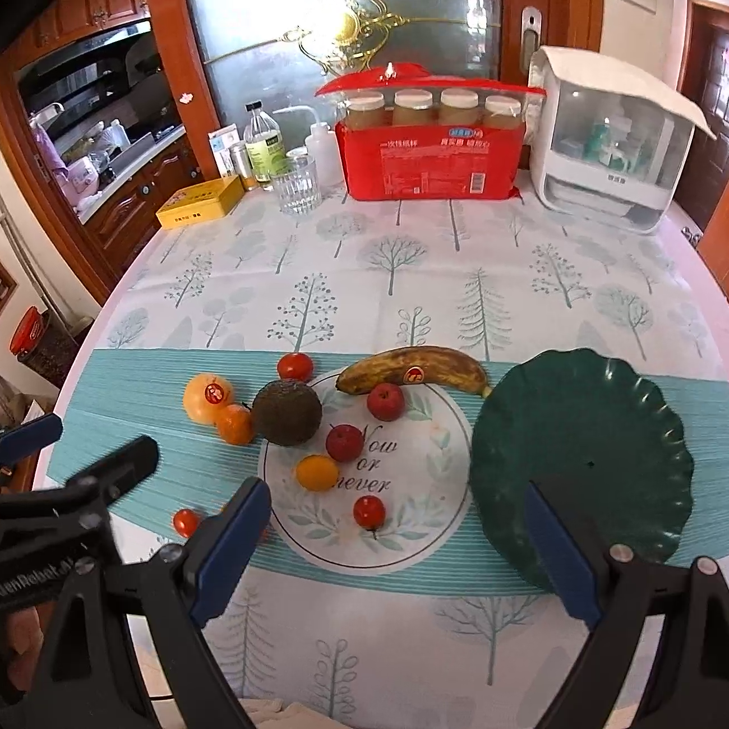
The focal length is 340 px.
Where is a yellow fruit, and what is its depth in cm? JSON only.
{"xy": [317, 471], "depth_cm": 27.9}
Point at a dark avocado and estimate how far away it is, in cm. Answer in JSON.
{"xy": [287, 413], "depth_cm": 27.4}
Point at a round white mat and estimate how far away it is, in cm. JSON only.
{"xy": [428, 533], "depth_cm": 27.1}
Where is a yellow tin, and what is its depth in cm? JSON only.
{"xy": [201, 202], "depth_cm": 52.3}
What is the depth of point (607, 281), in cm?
40.6
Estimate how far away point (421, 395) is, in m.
0.337
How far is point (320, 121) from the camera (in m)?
0.485
